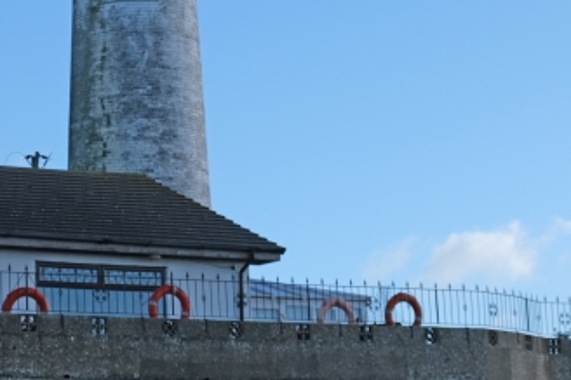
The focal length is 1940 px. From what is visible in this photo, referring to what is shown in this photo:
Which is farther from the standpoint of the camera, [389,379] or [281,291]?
[281,291]

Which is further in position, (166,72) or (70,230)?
(166,72)

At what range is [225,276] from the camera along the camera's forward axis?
3279 centimetres

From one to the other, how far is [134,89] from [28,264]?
9435 millimetres

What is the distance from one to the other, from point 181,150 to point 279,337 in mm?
11509

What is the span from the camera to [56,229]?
103 ft

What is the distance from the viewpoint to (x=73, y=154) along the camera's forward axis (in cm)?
4075

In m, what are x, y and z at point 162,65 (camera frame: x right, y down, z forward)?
(-2.54, -2.58, 40.07)

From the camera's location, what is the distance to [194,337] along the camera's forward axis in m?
28.4

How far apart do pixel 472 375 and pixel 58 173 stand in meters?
8.98

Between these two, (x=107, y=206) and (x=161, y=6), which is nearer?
(x=107, y=206)

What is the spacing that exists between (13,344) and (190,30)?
15.1m

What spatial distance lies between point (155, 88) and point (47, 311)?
40.0ft

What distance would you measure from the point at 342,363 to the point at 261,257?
3922mm

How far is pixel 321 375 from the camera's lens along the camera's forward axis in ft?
95.6

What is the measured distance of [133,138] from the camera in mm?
39748

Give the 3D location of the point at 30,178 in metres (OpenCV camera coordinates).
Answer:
(-4.55, -0.19, 34.43)

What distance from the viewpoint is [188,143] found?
40.1 metres

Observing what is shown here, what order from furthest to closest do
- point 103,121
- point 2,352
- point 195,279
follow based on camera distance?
point 103,121
point 195,279
point 2,352

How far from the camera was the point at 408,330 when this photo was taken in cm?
2995

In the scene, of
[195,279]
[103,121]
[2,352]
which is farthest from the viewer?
[103,121]

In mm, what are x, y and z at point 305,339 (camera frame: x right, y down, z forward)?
(292, 2222, 29200)

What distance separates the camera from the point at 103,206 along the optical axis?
110 feet
